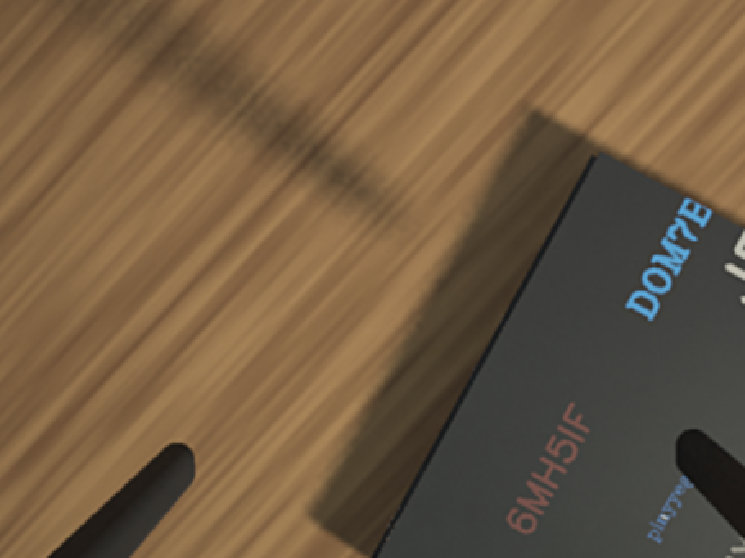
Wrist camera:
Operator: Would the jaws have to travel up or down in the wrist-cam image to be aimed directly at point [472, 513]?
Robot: Down, in the image.
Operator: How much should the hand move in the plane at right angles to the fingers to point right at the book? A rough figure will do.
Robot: You'd go 0.05 m to the right and 0.00 m up.
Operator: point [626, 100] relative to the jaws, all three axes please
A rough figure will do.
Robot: Move the gripper 0.05 m to the right, 0.08 m up and 0.05 m forward.
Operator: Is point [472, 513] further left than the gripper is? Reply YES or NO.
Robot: NO
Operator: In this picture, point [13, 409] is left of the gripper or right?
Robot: I'd say left.
